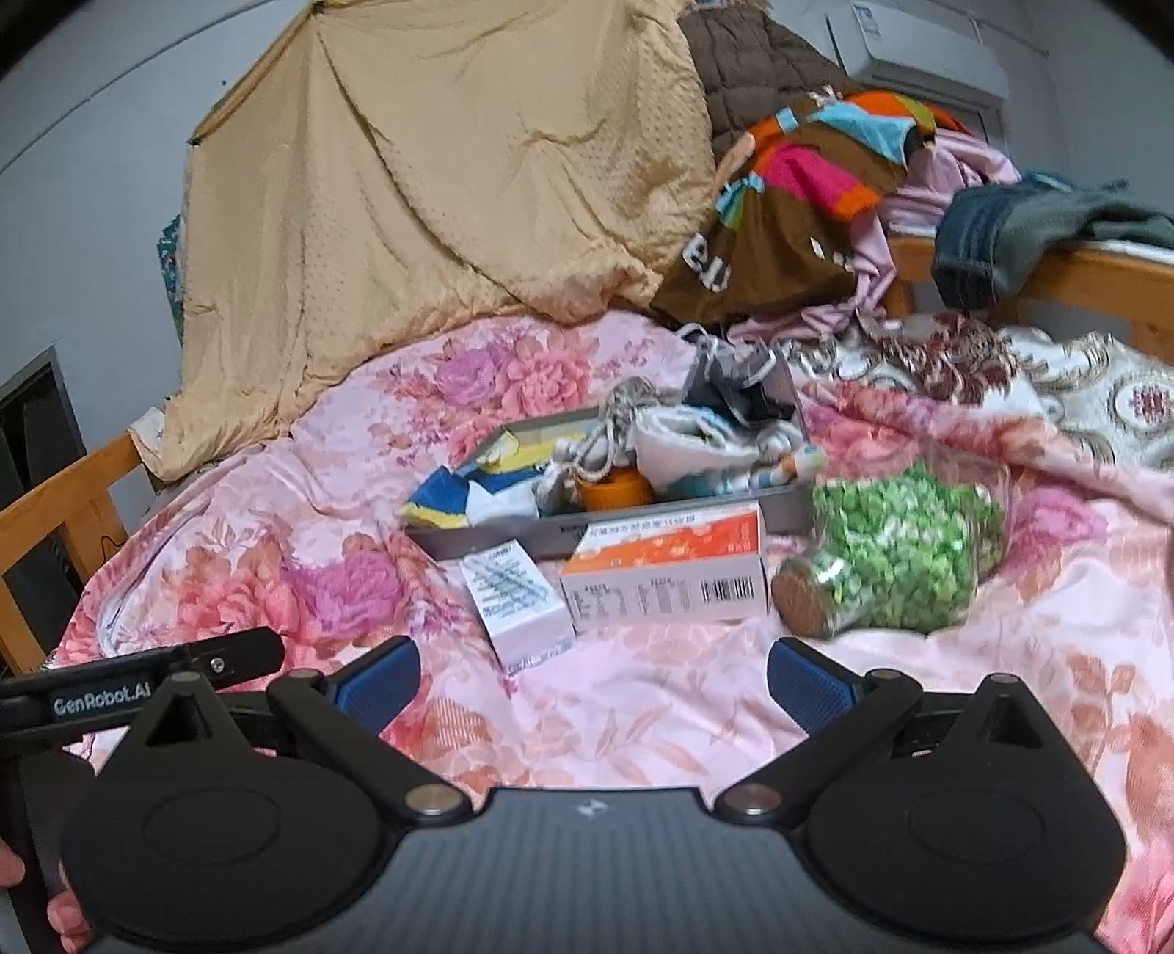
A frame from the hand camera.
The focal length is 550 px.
how long is the orange-and-white carton at (687,564) actually, not in the image
Use a full sentence.

A ruler laid along the orange-and-white carton at (687,564) would read about 12.4 centimeters.

Which has more distance from the camera: the floral bedspread at (352,584) or the orange-and-white carton at (687,564)? Use a full sentence.

For the orange-and-white carton at (687,564) versus the floral bedspread at (352,584), the deeper object is the floral bedspread.

Determine the distance from the orange-and-white carton at (687,564) to the floral bedspread at (352,584). Reply in plain English.

Straight-line distance, the orange-and-white carton at (687,564) to the floral bedspread at (352,584): 28.0 centimeters.

